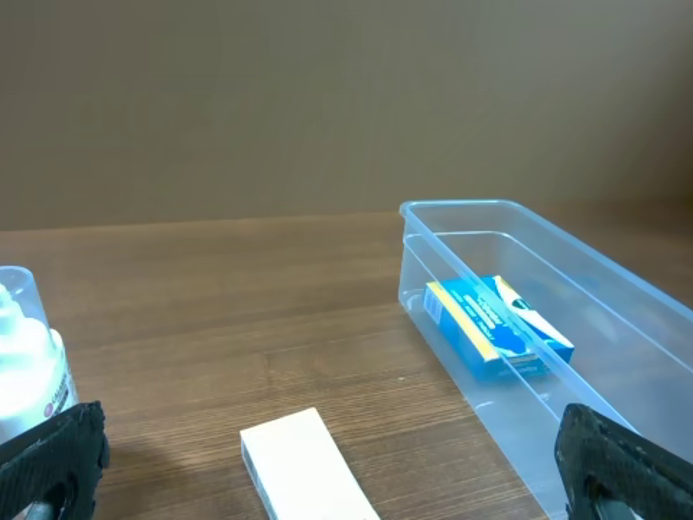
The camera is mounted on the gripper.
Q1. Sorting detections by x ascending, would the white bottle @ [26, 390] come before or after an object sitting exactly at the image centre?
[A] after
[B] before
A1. B

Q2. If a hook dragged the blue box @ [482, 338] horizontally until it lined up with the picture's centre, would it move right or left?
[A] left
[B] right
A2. A

